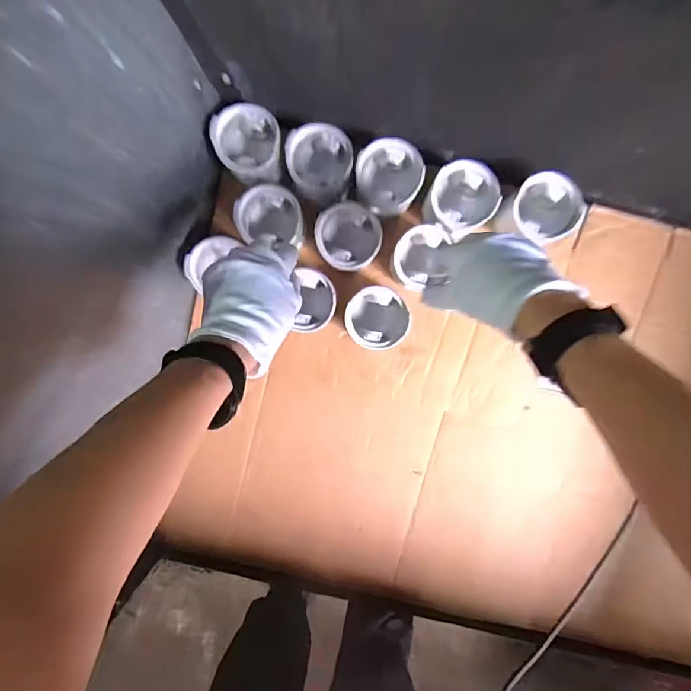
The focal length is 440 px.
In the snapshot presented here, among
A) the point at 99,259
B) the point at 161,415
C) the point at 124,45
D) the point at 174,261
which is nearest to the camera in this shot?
the point at 161,415

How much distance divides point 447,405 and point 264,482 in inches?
12.38

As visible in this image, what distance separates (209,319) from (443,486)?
506 mm

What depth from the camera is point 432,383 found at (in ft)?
2.232

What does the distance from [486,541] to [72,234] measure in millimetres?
702

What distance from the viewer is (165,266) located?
22.14 inches

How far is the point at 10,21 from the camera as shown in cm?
26.7

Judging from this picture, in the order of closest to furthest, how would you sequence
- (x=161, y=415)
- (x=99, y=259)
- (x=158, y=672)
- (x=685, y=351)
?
(x=161, y=415) < (x=99, y=259) < (x=685, y=351) < (x=158, y=672)

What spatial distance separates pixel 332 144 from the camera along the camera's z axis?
58.0cm

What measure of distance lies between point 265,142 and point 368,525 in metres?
0.604

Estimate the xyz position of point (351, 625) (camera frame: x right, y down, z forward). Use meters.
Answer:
(0.010, 0.469, 0.739)

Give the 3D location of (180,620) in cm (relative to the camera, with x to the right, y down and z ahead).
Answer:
(-35.5, 59.1, 94.9)

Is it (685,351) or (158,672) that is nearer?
(685,351)

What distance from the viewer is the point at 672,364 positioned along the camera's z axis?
65.5 centimetres

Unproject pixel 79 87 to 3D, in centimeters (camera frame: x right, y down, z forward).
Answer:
(-20.5, -19.9, 34.0)

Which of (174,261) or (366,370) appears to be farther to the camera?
(366,370)

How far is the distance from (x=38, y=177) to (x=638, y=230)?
709mm

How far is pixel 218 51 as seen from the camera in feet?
1.514

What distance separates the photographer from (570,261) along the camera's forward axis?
65.2 centimetres

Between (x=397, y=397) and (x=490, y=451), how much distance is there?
0.177 meters

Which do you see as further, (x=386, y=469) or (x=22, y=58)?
(x=386, y=469)

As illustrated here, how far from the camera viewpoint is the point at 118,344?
504mm

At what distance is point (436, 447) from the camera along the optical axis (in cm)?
69.6
